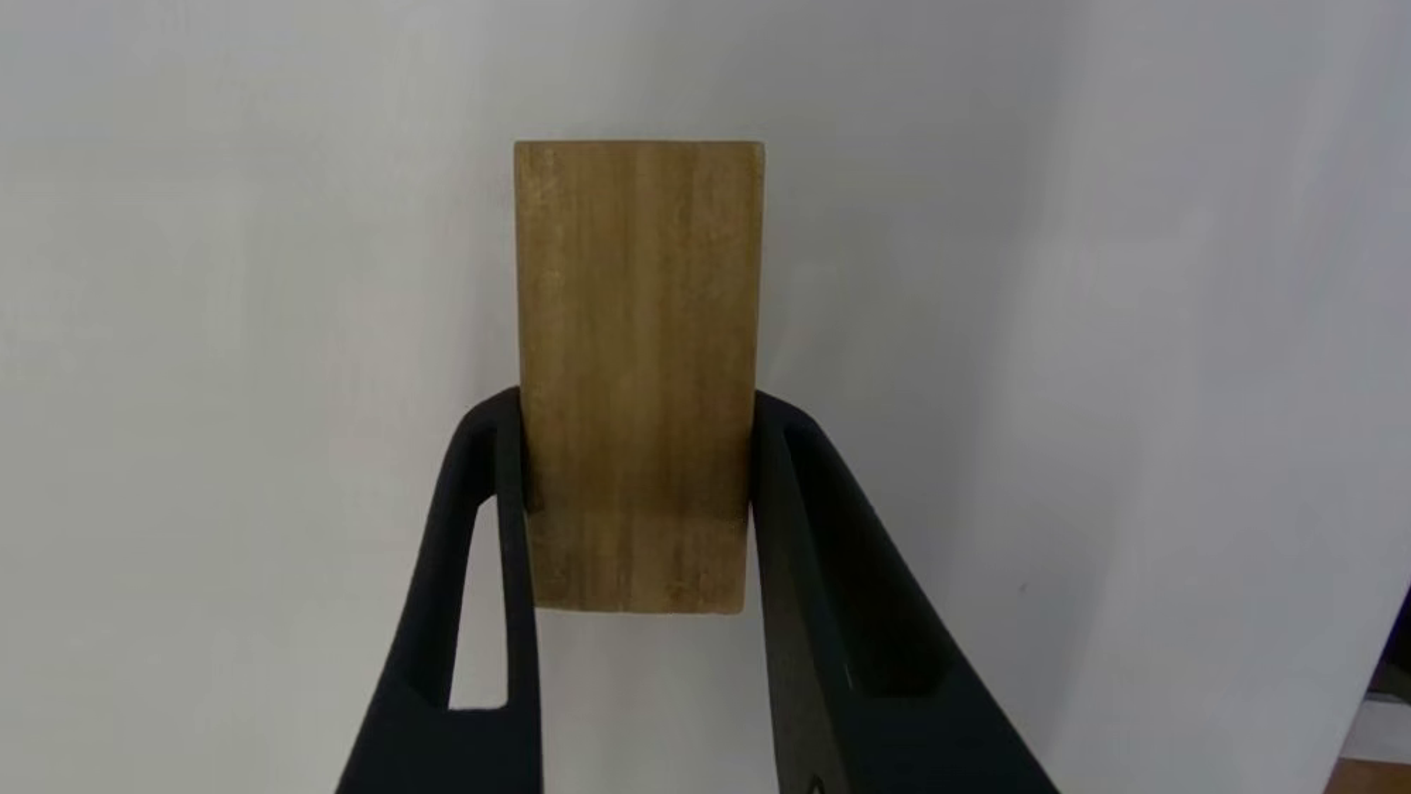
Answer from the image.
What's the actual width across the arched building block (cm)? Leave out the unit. 2.8
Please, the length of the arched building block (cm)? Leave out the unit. 5.7
